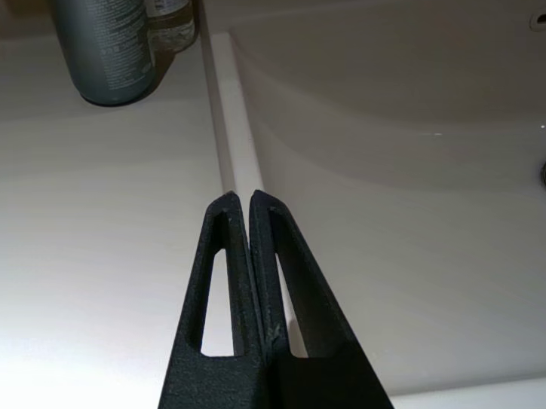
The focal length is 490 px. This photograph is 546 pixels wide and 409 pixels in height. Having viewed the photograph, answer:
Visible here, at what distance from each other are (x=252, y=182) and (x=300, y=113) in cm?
19.6

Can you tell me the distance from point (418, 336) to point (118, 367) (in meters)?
0.202

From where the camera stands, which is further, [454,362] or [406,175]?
[406,175]

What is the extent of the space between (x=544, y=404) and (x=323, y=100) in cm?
32.1

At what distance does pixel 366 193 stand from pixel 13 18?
415 millimetres

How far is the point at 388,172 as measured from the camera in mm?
454

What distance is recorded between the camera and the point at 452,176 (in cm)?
45.7

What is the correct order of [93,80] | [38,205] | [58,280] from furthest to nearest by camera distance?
[93,80] > [38,205] > [58,280]

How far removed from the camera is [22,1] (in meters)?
0.490

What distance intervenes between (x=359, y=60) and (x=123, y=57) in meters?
0.209

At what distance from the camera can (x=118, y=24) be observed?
1.252 feet

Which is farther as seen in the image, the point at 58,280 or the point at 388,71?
the point at 388,71

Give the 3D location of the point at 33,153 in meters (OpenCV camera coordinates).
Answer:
(-0.203, -0.044, 0.390)

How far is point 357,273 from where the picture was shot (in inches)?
14.66

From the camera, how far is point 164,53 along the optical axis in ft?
1.603

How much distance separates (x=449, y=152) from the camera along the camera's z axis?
47.8cm

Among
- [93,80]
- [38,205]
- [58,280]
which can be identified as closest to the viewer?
[58,280]

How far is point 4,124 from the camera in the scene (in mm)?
415

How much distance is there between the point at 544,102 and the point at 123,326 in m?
0.437

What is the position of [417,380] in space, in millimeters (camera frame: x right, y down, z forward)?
(92, 115, 324)

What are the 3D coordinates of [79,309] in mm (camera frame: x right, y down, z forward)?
(-122, 67, 289)

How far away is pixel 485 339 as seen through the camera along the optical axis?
13.67 inches

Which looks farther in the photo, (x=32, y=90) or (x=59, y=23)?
(x=32, y=90)
